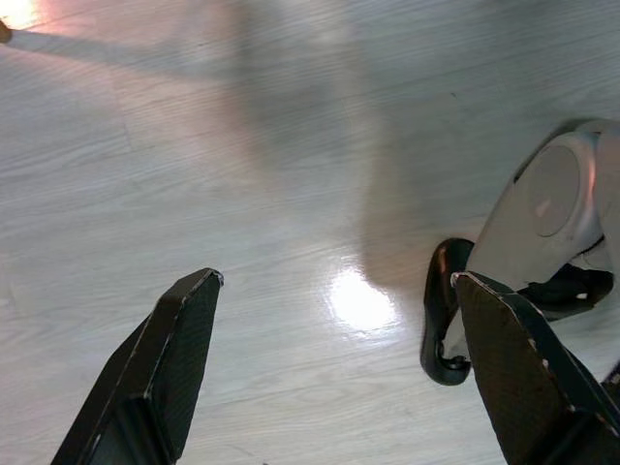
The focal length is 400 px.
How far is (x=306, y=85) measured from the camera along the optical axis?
1.712 feet

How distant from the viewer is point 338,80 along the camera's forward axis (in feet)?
1.701

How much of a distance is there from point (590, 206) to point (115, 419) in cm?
25.1

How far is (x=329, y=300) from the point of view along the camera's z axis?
557mm

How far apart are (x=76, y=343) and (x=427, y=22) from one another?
2.144 feet

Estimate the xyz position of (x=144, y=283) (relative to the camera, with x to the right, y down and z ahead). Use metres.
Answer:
(-0.236, 0.074, 0.555)

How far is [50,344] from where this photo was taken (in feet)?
1.872

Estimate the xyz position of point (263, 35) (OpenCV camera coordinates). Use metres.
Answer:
(-0.065, -0.259, 0.524)

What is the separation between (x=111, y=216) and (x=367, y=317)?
384mm

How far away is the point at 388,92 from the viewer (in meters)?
0.515

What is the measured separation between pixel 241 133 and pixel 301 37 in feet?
0.485

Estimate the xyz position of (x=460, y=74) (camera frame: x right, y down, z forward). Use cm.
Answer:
(18.8, -20.0, 50.5)

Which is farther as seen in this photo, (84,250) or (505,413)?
(84,250)

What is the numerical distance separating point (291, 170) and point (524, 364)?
0.475 meters

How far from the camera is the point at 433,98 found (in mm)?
508

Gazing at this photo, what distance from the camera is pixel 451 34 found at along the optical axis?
1.655 feet

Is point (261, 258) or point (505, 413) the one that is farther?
point (261, 258)

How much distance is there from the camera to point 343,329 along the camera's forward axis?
1.858 ft

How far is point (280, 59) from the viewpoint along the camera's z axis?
52.3 cm

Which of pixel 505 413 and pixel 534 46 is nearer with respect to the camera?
pixel 505 413

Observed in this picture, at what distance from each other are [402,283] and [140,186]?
387 mm
